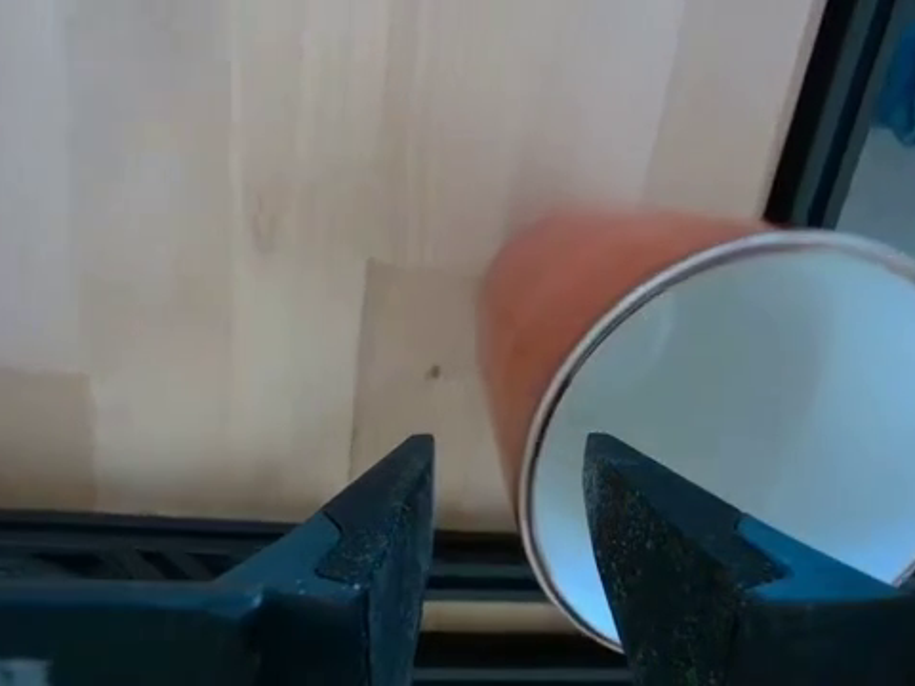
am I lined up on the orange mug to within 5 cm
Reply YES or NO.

NO

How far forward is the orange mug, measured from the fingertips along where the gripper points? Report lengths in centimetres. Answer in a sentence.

Depth-wise, along the approach, the orange mug lies in front of the fingers by 3.7 cm.

